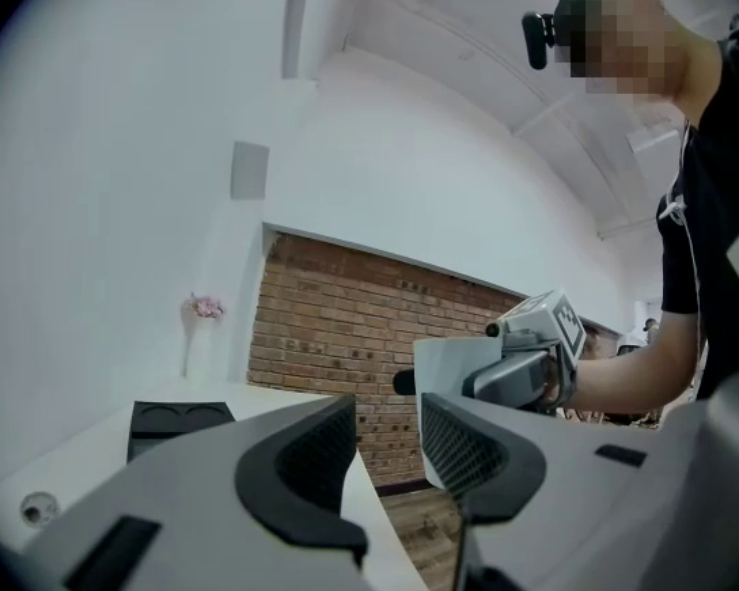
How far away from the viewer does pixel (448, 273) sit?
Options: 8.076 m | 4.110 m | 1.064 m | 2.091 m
1.064 m
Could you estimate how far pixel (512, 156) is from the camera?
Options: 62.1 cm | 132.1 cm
132.1 cm
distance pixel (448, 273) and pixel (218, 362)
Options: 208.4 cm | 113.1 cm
113.1 cm
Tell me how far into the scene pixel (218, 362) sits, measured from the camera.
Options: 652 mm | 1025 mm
652 mm
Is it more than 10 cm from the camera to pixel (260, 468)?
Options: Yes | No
No
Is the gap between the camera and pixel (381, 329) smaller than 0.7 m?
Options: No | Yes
No
